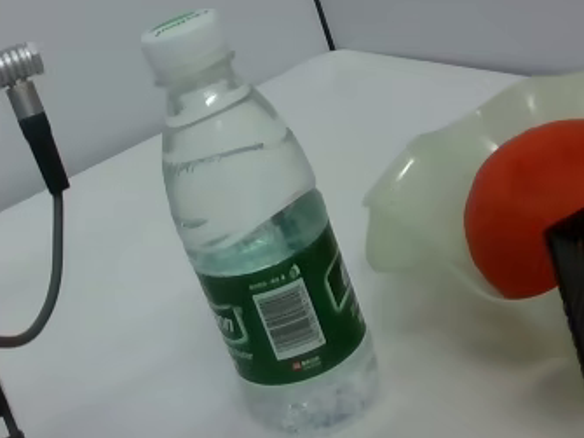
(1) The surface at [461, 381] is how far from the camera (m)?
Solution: Approx. 0.448 metres
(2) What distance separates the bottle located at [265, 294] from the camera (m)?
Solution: Approx. 0.412 metres
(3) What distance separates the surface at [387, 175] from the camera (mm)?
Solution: Approx. 531 millimetres
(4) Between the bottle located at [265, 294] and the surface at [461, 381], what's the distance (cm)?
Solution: Approx. 9.6 centimetres
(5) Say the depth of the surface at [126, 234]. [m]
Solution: Approx. 0.724 metres
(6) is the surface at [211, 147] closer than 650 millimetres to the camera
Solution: Yes
